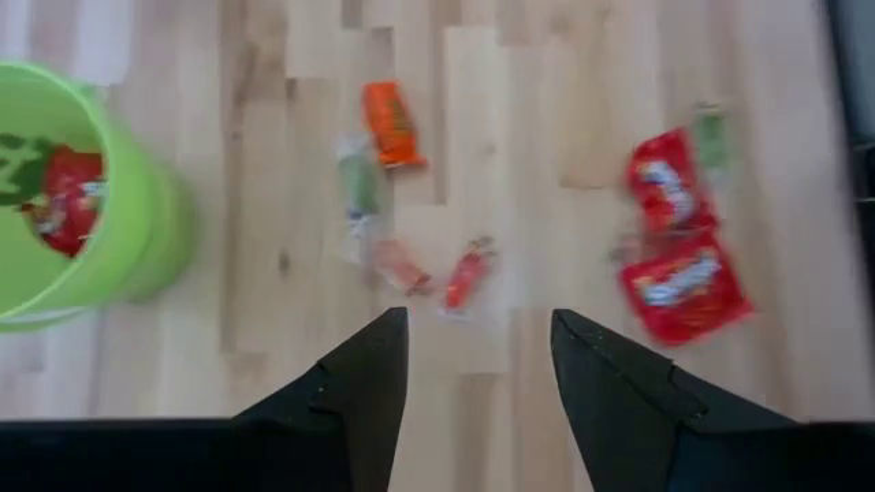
**Question:** To set a cup at the far left of the pair in the image, next to which object should it go, the green cup or the red packet located at (681, 287)? Answer in JSON.
**Answer:** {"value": "the green cup"}

**Question:** Sweeping the green cup farther from the orange packet located at (387, 115): fingers go on which side of the green cup, right or left, in the camera view? Answer in JSON.
**Answer:** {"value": "right"}

**Question:** If the two objects switched spots, which would shift right in the camera's view, the orange packet located at (387, 115) or the red packet located at (681, 287)? Answer in JSON.
**Answer:** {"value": "the orange packet"}

